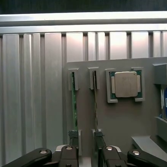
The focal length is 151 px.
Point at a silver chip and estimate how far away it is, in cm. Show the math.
Position in the image: (126, 84)
Edges: (125, 72), (126, 97)
Size in pixels = √((126 − 125)² + (97 − 72)²) = 25 px
Actual size ≈ 4.2 cm
Distance from the camera = focal length × actual size ÷ size in pixels = 151 × 4.2 ÷ 25 = 25.4 cm
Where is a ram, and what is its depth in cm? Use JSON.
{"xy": [95, 109], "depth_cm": 26.7}
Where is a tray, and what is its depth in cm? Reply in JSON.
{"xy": [125, 123], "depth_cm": 27.2}
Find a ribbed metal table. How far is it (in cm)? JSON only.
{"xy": [13, 101], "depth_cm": 28.3}
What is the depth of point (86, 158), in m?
0.27
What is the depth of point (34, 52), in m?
0.28
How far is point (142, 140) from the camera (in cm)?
26.0
